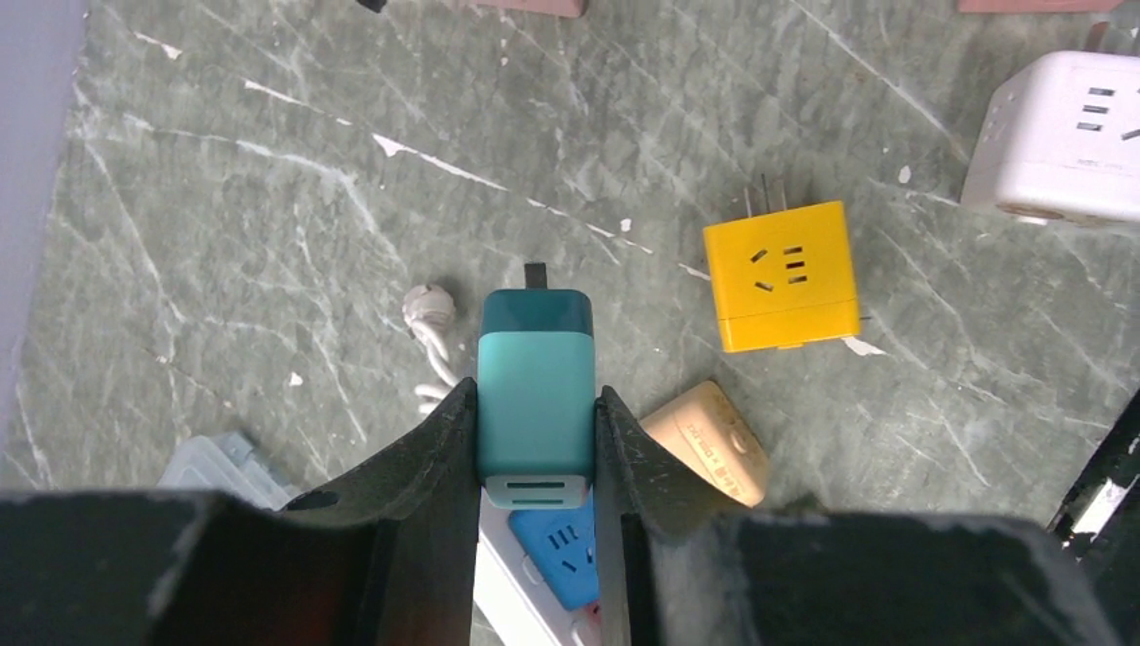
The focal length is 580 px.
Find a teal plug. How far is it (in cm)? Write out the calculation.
Location: (535, 377)
Edges: (477, 386), (594, 386)
Apparent span = 594 - 477 = 117 px
Physical span ≈ 2.5 cm
Distance = focal length · physical span / apparent span = 580 · 2.5 / 117 = 12.4 cm
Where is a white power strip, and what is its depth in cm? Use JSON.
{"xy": [1054, 164], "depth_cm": 22.2}
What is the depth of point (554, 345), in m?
0.124
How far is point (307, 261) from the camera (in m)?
0.399
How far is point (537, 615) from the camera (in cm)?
28.3
